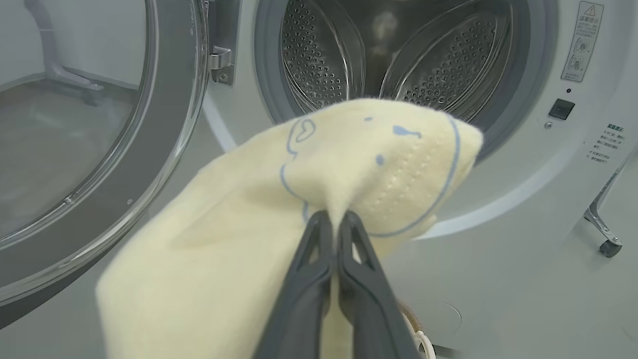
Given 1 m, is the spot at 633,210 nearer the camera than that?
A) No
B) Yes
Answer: A)
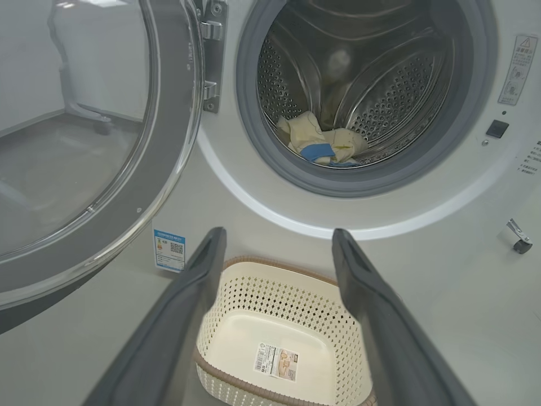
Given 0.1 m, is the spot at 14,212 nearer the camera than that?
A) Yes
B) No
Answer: B)
